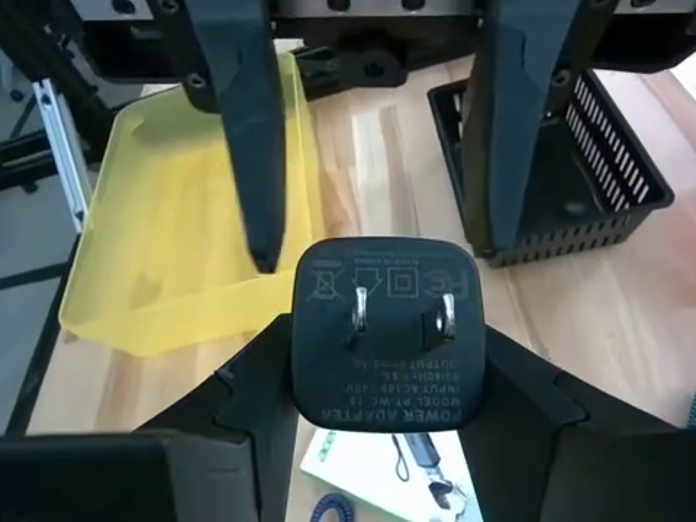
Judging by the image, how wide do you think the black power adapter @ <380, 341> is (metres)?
0.032 m

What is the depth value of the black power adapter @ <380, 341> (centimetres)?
7.7 cm

